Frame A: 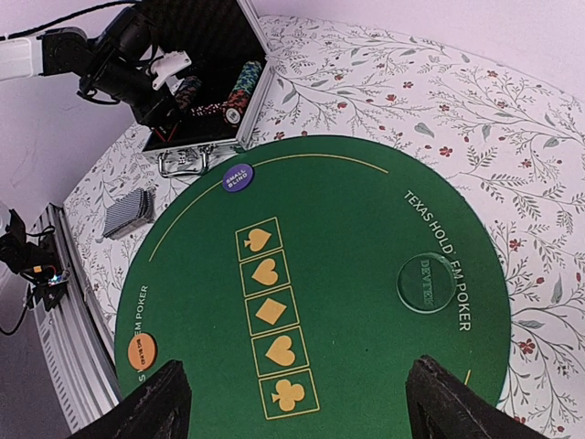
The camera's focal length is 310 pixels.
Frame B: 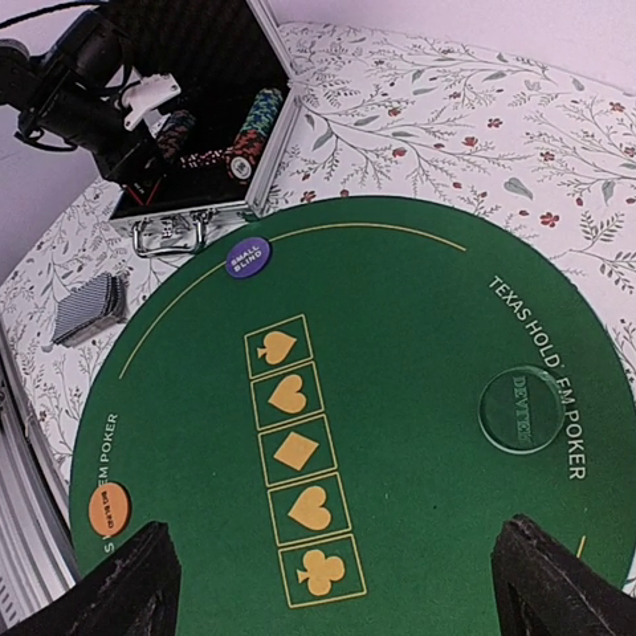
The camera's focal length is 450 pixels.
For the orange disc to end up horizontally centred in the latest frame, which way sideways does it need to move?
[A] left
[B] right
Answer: [B]
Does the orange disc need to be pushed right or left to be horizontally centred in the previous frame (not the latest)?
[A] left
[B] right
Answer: [B]
